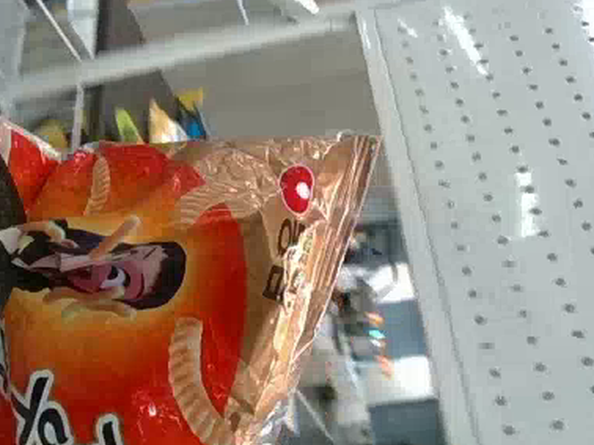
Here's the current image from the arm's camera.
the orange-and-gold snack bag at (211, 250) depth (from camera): 6 inches
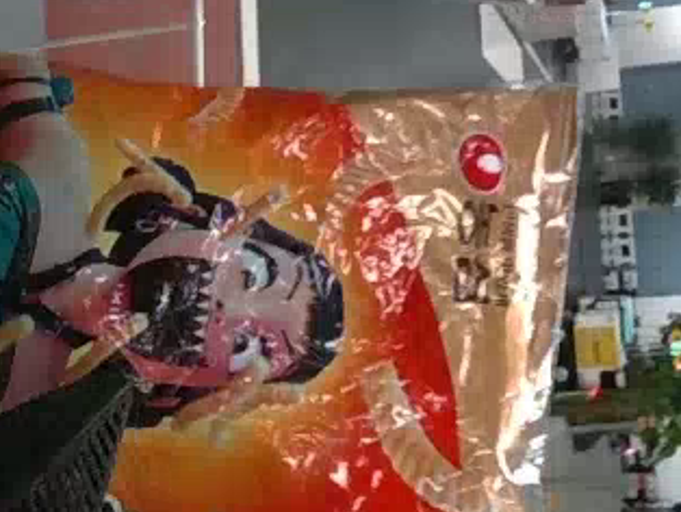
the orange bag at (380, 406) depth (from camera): 8 inches
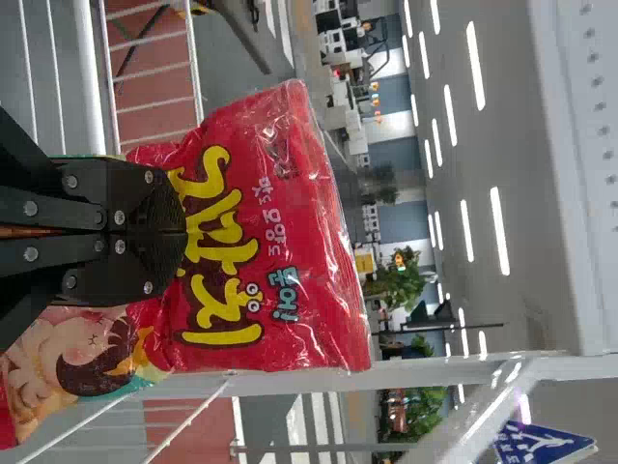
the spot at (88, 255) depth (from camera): 4 inches
